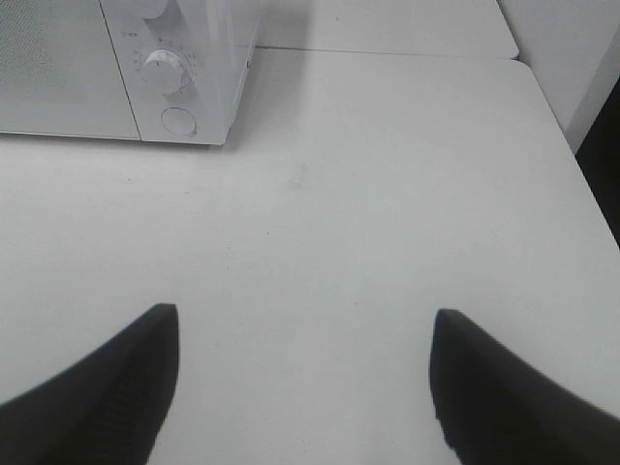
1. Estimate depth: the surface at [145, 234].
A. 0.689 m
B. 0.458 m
B
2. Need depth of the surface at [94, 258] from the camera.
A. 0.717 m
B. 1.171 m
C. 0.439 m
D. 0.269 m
C
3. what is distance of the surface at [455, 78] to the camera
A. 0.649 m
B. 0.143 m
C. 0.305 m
A
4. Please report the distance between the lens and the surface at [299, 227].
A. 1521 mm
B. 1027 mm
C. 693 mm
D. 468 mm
D
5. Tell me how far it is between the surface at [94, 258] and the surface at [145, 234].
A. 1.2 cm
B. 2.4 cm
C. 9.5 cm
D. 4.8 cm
D
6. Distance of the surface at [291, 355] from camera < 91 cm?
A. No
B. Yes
B
